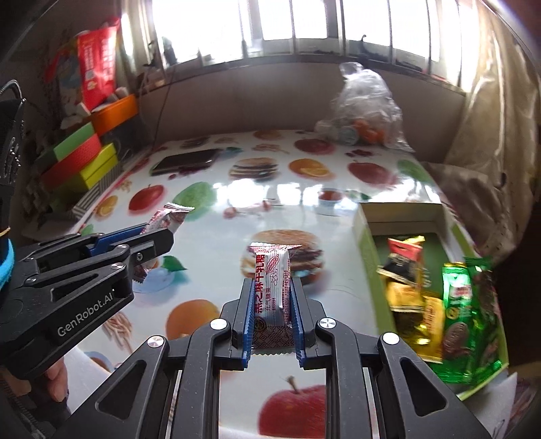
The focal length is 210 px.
1. Which one is more distant from the lens: point (300,152) or point (223,144)?
Point (223,144), I'd say.
2. does point (190,216) sit closer to the lens than point (217,152) does
Yes.
3. Let me know the depth of point (370,135).
Around 41.2 centimetres.
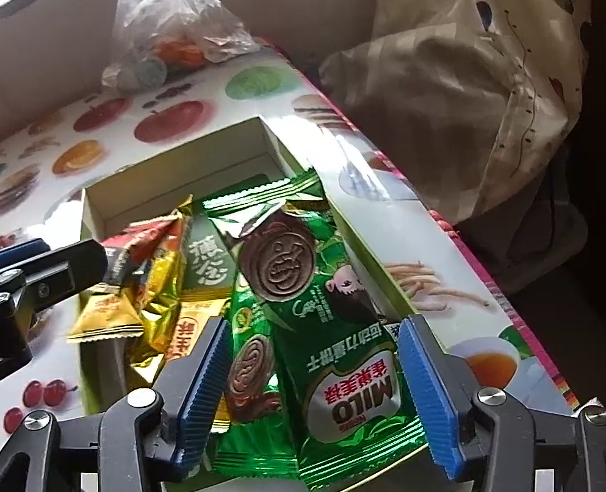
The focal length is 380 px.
4. Which one is more distant from the lens: point (417,233) or point (303,101)?
Point (303,101), I'd say.
5. Let me know the depth of point (531,281).
Around 57.5 centimetres.
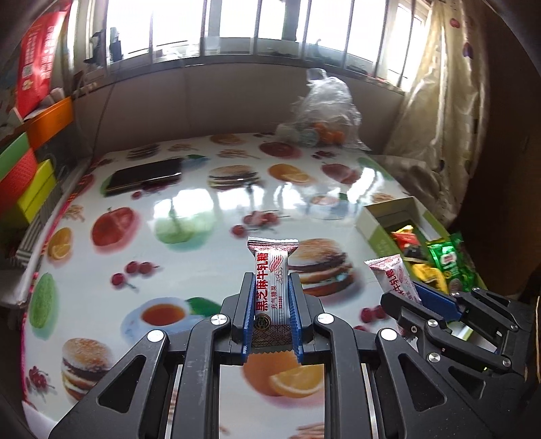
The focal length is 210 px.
6. Which one is more distant from the lens: point (390,117) or point (116,323)?
Point (390,117), I'd say.
7. Let me know the depth of point (185,59).
Around 36.9 centimetres.
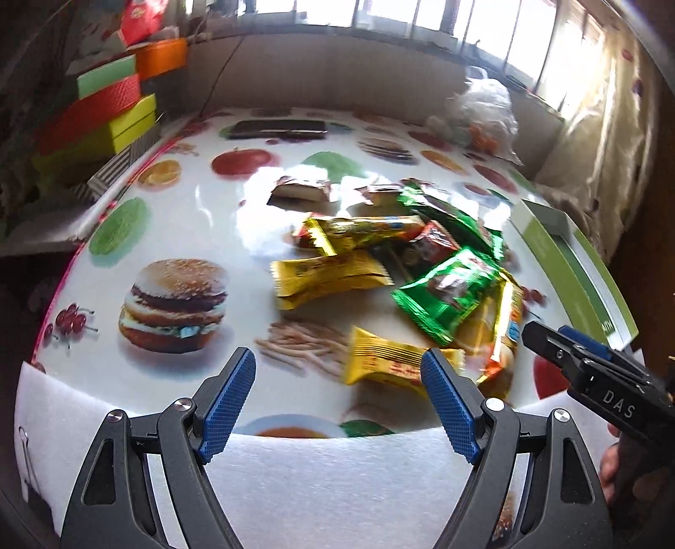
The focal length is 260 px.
8. Which one is more distant from the lens: point (302,156) or point (201,416)?
Point (302,156), I'd say.
9. Let me know the depth of point (229,127).
Around 37.9 centimetres.
